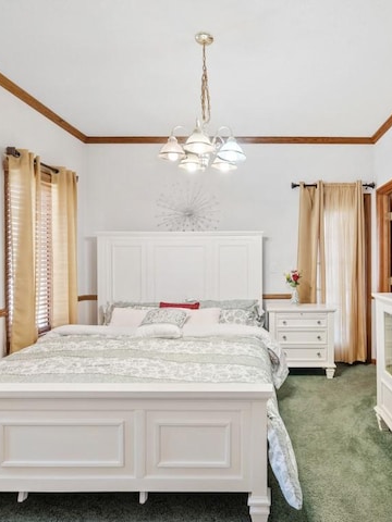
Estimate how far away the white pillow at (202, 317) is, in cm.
347.3
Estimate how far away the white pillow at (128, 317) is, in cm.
350.0
